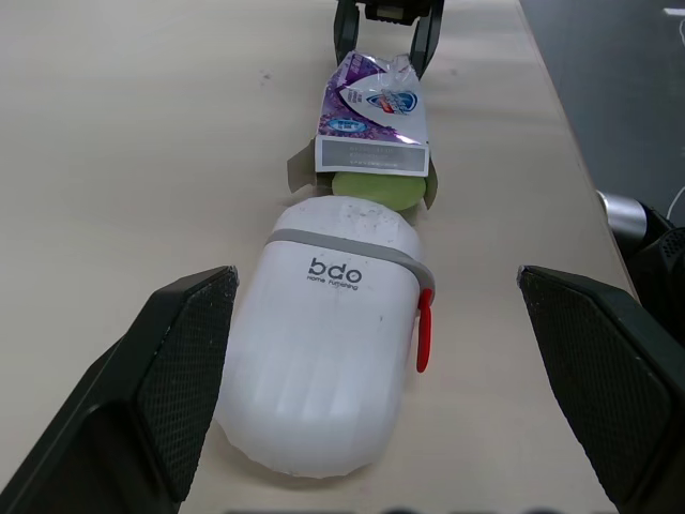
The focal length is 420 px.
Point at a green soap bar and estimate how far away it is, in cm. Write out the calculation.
Location: (376, 191)
Edges: (332, 189), (424, 195)
Span in the image = √((424 − 332)² + (195 − 189)²) = 92 px
Real span ≈ 4.6 cm
Depth = focal length × real span ÷ span in the image = 420 × 4.6 ÷ 92 = 21.0 cm
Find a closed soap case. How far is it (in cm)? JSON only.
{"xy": [331, 353], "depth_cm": 13.2}
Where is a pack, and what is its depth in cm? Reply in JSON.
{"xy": [373, 118], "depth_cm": 22.5}
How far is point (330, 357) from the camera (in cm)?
13.1
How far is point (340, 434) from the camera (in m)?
0.124
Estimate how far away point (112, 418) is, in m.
0.057
